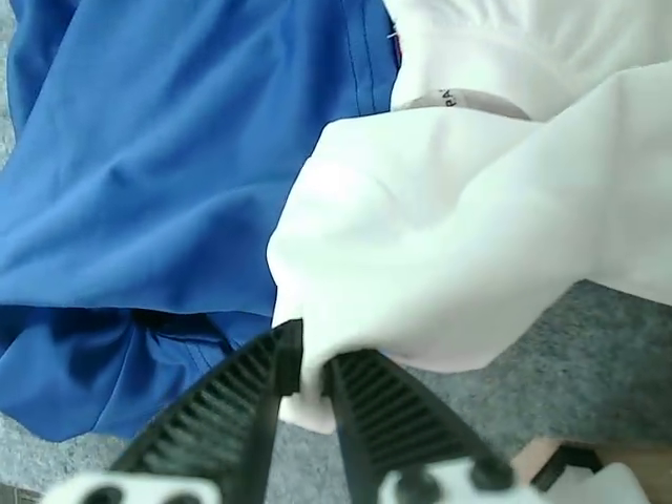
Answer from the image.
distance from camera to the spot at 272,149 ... 201mm
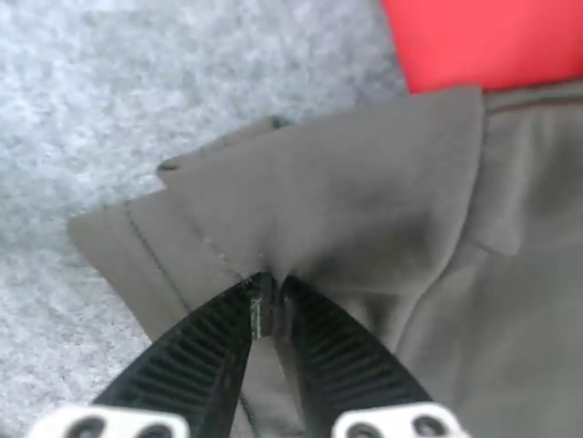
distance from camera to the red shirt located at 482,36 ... 68mm
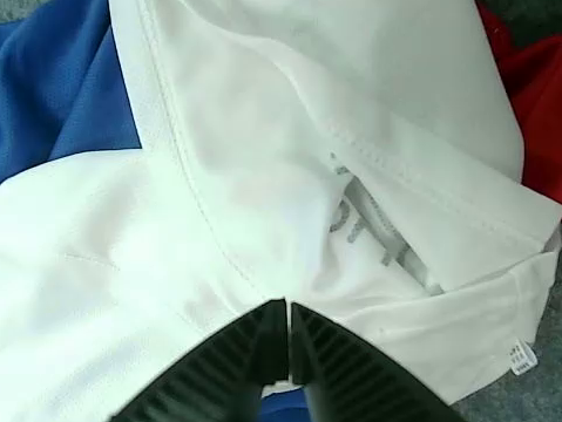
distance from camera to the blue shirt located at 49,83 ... 205mm
